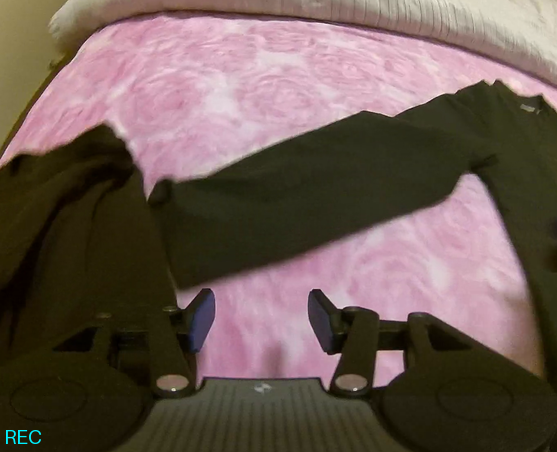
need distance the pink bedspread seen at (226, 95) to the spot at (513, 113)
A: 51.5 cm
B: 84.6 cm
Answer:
A: 51.5 cm
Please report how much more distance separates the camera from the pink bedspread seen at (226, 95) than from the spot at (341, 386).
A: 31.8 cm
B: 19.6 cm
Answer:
A: 31.8 cm
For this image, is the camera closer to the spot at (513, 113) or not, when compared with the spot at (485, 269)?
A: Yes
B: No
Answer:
B: No
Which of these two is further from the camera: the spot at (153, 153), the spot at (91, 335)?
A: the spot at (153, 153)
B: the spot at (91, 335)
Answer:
A: the spot at (153, 153)
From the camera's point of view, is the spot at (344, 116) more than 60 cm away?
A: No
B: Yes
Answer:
A: No
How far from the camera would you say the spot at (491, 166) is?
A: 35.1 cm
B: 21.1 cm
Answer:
A: 35.1 cm
